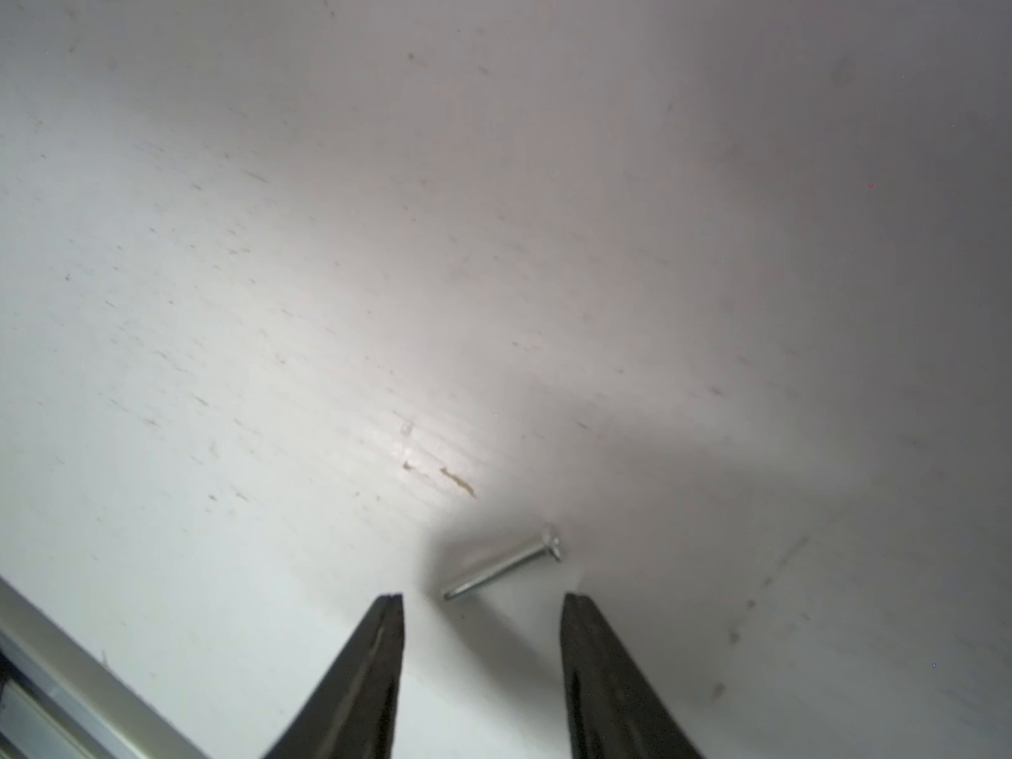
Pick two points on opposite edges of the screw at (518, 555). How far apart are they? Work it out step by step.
Real span ≈ 2.7 cm
Endpoints: (457, 578), (560, 541)
Apparent span = √((560 - 457)² + (578 - 541)²) = 109 px
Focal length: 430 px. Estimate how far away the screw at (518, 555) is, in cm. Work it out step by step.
Distance from the camera = focal length × real span / apparent span = 430 × 2.7 / 109 = 10.7 cm
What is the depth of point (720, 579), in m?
0.09
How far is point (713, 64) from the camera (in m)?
0.08
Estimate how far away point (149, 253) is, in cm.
11.9
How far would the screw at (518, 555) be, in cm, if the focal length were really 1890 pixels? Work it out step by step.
Distance from the camera = focal length × real span / apparent span = 1890 × 2.7 / 109 = 46.8 cm
